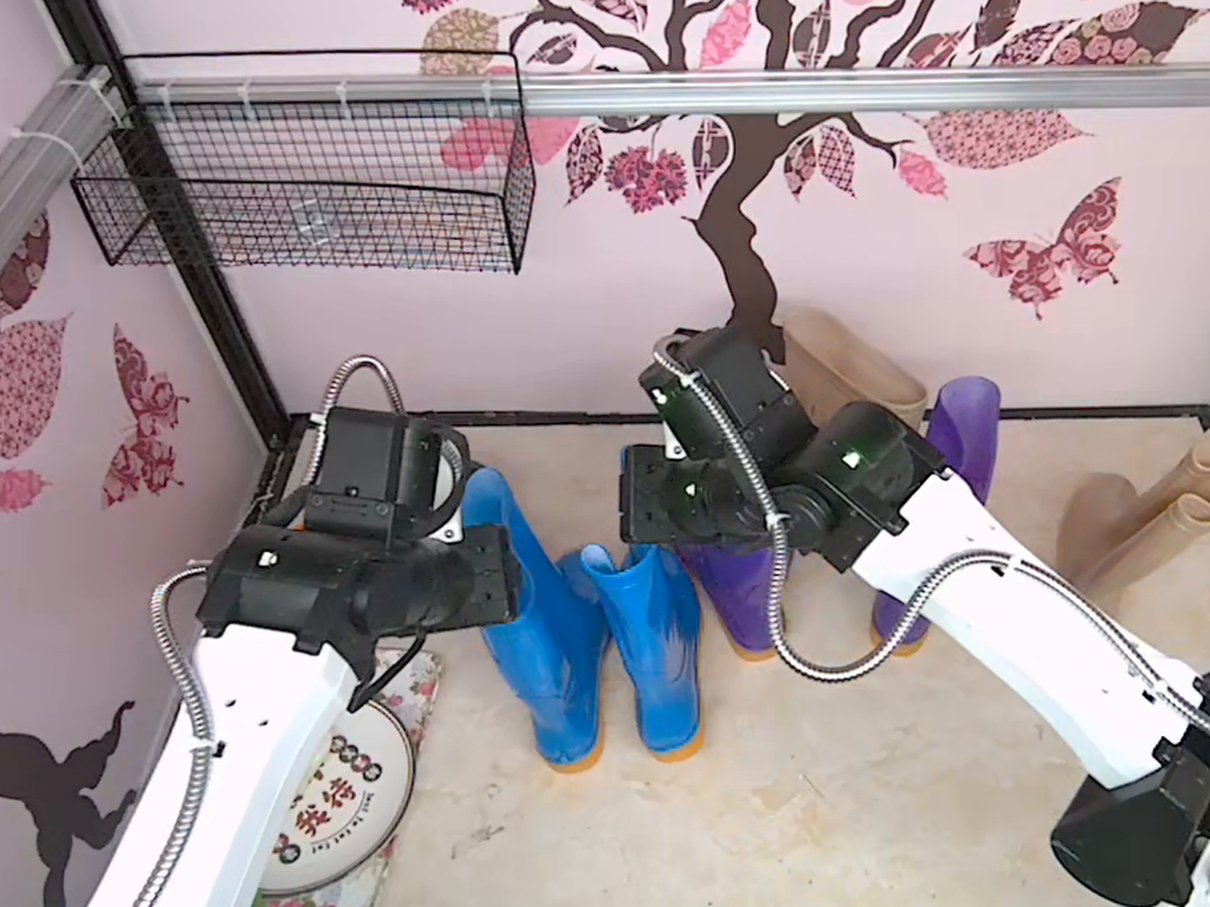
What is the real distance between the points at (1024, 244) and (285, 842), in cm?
96.6
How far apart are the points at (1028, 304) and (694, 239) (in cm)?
40.3
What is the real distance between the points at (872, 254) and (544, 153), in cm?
37.4
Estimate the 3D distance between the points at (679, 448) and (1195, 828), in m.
0.33
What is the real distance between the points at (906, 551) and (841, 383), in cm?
41.0
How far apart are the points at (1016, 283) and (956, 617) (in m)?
0.74
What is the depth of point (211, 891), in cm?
42.0
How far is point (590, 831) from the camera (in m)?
0.90
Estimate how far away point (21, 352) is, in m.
0.83
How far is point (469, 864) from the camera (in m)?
0.88
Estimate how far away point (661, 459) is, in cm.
67.3
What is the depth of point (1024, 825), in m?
0.91
